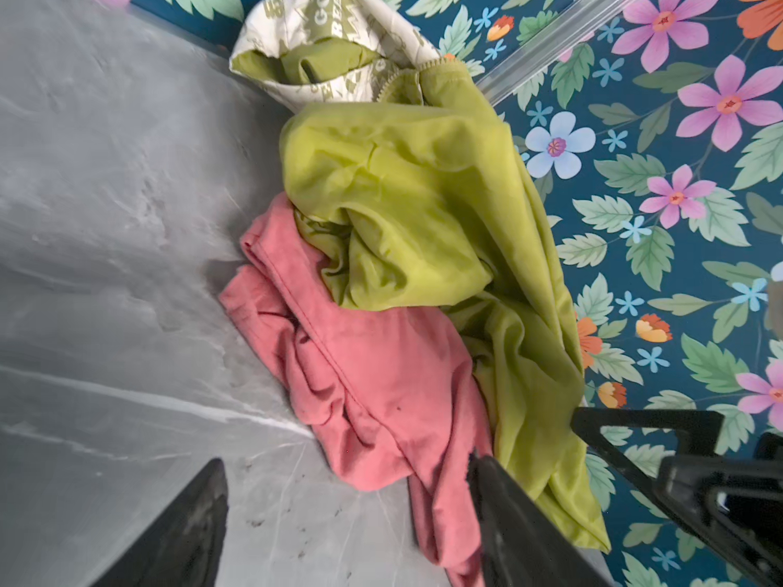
Estimate the sideways and vertical offset of the green cloth @ column 416, row 188 from the gripper's line of sight. Report lengths in meters.
0.042 to the right / 0.035 up
